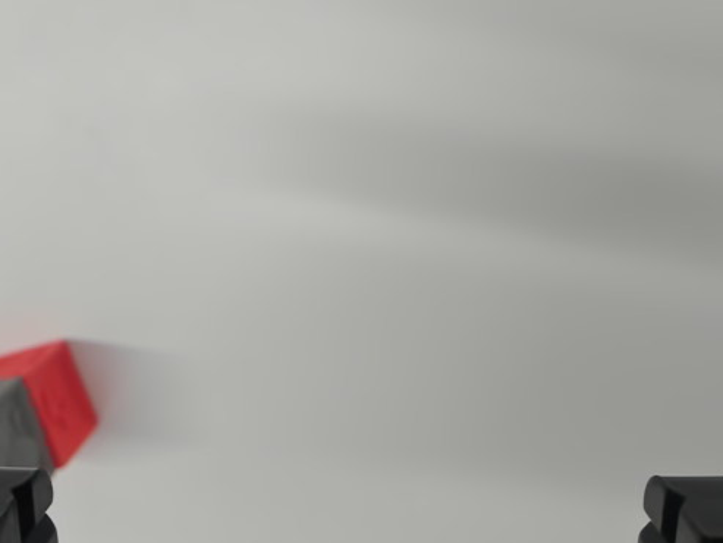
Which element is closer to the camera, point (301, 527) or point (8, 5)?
point (8, 5)

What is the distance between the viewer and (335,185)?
392mm

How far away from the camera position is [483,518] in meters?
0.44

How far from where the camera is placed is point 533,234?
1.306 feet

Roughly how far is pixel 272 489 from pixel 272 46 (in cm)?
24.6

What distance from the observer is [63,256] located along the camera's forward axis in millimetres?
399

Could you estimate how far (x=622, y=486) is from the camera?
0.43 meters

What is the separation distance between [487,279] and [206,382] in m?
0.17

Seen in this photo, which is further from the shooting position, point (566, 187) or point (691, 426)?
point (691, 426)

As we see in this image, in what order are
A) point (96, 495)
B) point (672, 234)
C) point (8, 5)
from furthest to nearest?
point (96, 495), point (672, 234), point (8, 5)

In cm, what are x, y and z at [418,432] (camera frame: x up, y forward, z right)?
(-9.2, 42.3, 3.3)

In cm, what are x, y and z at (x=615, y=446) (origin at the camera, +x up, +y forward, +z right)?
(-10.1, 42.6, 14.6)

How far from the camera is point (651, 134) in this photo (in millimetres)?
387

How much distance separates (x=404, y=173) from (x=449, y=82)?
51 mm

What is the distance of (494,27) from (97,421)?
301 millimetres

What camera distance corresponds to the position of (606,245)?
0.40m

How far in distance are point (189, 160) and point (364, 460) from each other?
0.635 ft

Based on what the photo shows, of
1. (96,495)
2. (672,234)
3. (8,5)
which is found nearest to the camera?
(8,5)

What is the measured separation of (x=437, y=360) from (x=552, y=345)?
64mm

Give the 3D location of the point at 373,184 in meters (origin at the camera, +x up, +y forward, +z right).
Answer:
(0.046, 0.392, 0.006)

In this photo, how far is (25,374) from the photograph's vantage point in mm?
362

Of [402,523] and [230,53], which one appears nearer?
[230,53]

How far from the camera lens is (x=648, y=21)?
1.230 ft
